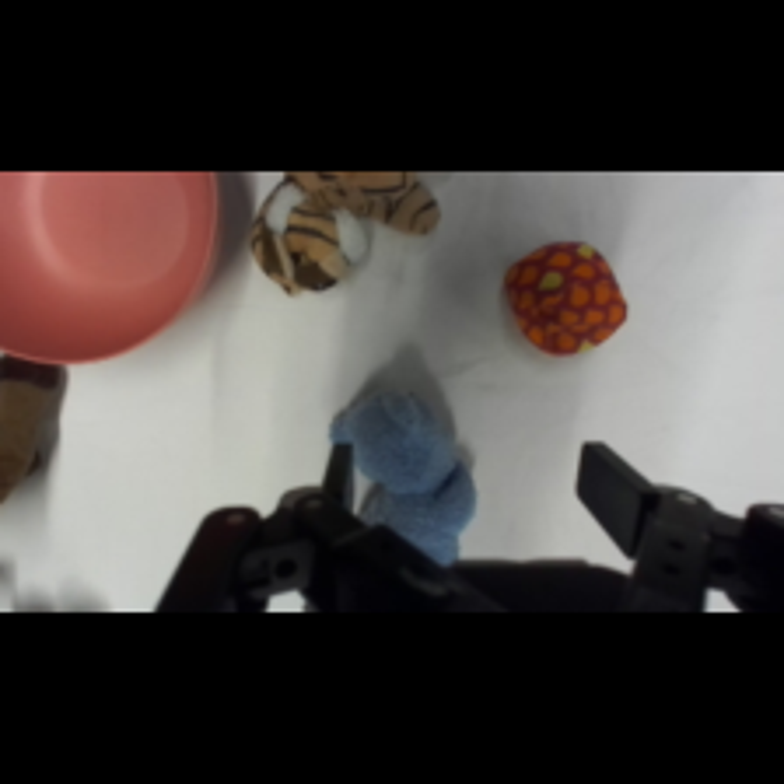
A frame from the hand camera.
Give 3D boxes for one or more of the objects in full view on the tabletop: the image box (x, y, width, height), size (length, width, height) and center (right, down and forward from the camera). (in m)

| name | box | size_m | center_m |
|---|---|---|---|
| red patterned fabric ball | [504, 242, 122, 115] | [0.067, 0.055, 0.048] | [0.102, -0.055, 0.262] |

